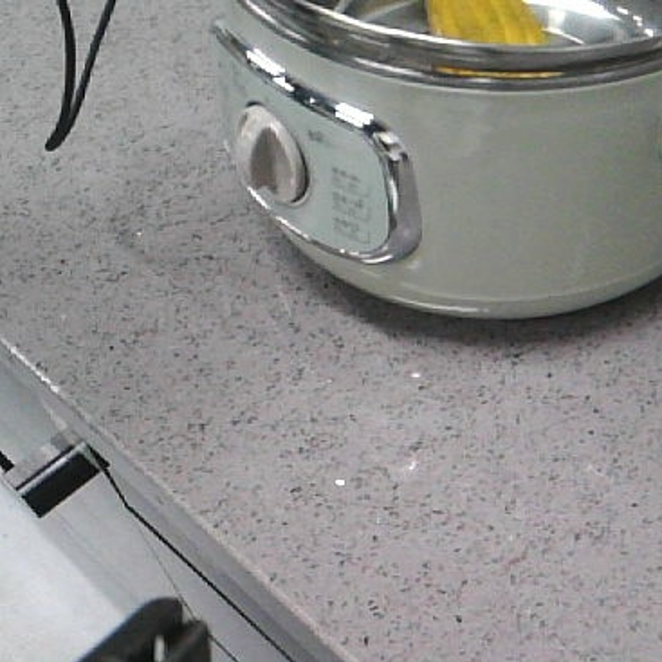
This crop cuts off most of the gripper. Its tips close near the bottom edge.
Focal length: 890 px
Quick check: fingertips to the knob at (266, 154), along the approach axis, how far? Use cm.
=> Approx. 25.8 centimeters.
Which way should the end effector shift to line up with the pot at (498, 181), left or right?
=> Right, I think.
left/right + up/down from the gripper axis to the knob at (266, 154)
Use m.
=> Move the gripper 0.067 meters left and 0.043 meters up.
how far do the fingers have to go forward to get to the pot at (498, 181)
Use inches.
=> 9.1 inches along the approach axis.
